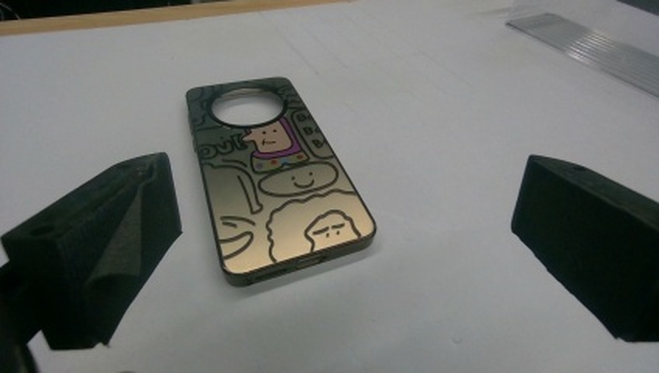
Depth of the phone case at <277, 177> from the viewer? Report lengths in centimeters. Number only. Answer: 19.3
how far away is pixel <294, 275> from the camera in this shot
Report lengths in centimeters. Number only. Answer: 16.4
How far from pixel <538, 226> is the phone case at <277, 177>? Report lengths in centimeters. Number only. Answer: 13.7
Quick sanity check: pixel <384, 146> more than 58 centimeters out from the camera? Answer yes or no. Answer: No
